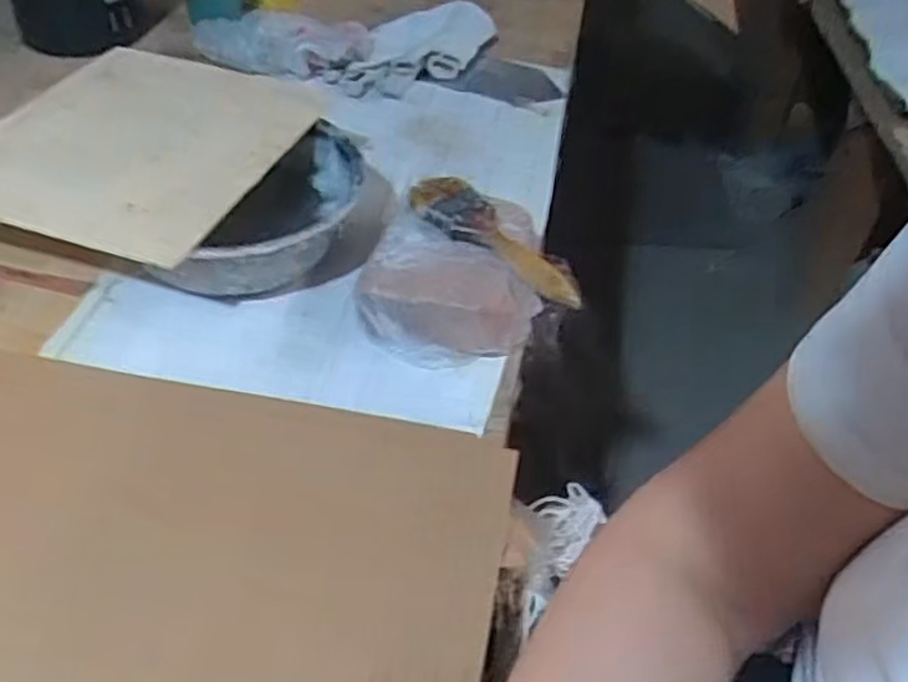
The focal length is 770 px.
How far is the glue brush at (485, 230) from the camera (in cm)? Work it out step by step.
Edges: (412, 186), (582, 300)
Physical size parallel to the image plane ≈ 16.0 cm
Size in the image = √((582 − 412)² + (300 − 186)²) = 205 px
Depth = focal length × physical size ÷ size in the image = 770 × 16.0 ÷ 205 = 60.1 cm
